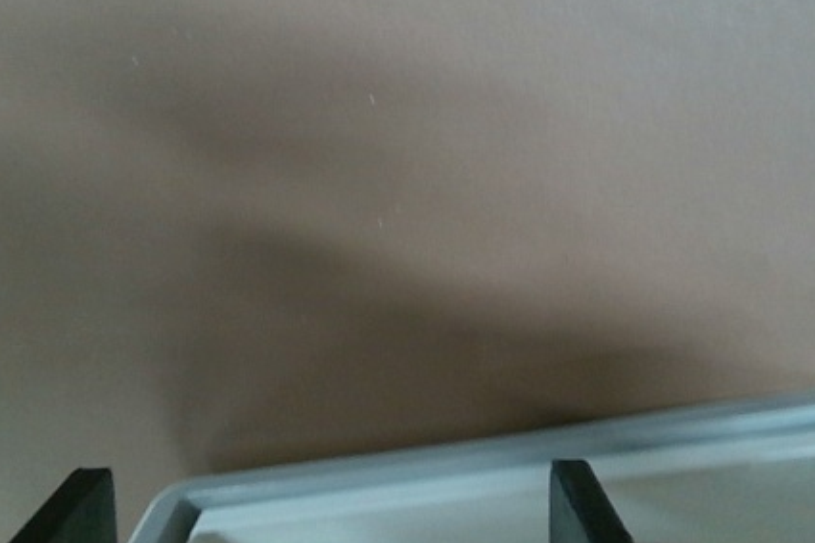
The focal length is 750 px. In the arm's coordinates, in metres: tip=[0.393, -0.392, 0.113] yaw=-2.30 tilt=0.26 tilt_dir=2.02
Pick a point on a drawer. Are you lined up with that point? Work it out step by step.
Drawer: at (534, 519)
Spot straight below the gripper: (385, 267)
Offset right in the picture ~ 0.054 m
Offset up in the picture ~ -0.083 m
Picture right, in the arm's axes = (cos(yaw), sin(yaw)) = (cos(-2.30), sin(-2.30)) = (-0.666, -0.746)
Picture up, in the arm's axes = (-sin(yaw), cos(yaw)) = (0.746, -0.666)
Move = offset right * picture right + offset up * picture up = 0.054 * (-0.666, -0.746) + (-0.083) * (0.746, -0.666) = (-0.098, 0.015) m
Goal = tip + move = (0.393, -0.392) + (-0.098, 0.015) = (0.295, -0.377) m
Length of the move = sqrt((-0.098)**2 + 0.015**2) = 0.099 m
Lined up (within 0.02 m)? 0.099 >= 0.02, so no
